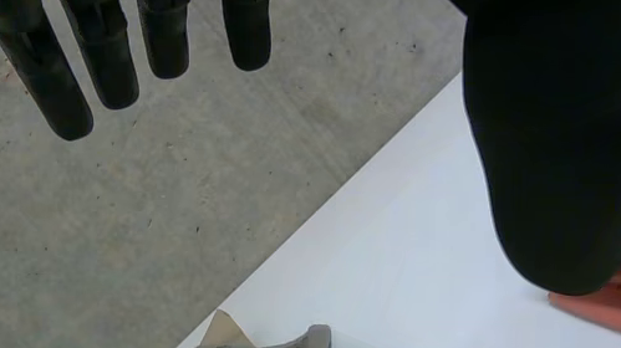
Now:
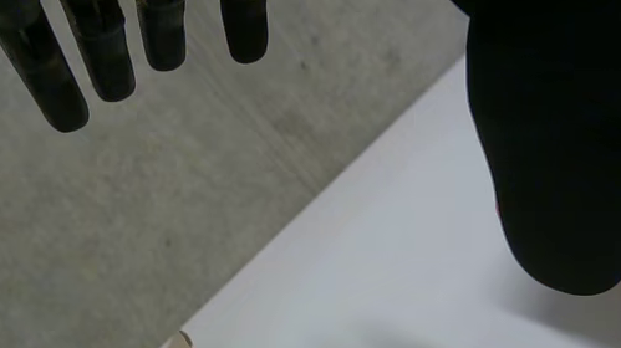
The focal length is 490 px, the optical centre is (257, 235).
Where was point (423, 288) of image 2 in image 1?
[490, 247]
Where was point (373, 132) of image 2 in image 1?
[398, 121]
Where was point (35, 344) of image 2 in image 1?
[62, 332]
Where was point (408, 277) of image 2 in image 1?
[470, 239]
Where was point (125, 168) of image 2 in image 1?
[155, 153]
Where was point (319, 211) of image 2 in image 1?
[349, 197]
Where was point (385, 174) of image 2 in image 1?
[419, 156]
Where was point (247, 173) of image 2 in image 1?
[275, 160]
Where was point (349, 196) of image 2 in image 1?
[382, 180]
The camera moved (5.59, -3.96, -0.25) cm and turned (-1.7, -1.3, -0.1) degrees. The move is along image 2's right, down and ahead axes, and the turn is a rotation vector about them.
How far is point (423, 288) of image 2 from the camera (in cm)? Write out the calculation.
Same point in image 1: (490, 247)
Lens distortion: small
With the camera's turn undone = (490, 247) rotated by (1.7, 1.3, 0.1) degrees = (504, 233)
Shift in x = 504 - 423 = 81 px
Pixels from centre = 504 - 257 = 247 px
Depth = (focal length * move right - pixels from centre * move ahead) / shift = (490 * 5.59 - 247 * (-0.25)) / 81 = (2739.1 - (-61.75)) / 81 = 2800.85 / 81 = 34.6 cm
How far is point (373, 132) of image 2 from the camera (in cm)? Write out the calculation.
Same point in image 1: (398, 121)
Lens distortion: small
With the camera's turn undone = (398, 121) rotated by (1.7, 1.3, 0.1) degrees = (411, 105)
Shift in x = 411 - 373 = 38 px
Pixels from centre = 411 - 257 = 154 px
Depth = (focal length * move right - pixels from centre * move ahead) / shift = (490 * 5.59 - 154 * (-0.25)) / 38 = (2739.1 - (-38.5)) / 38 = 2777.6 / 38 = 73.1 cm
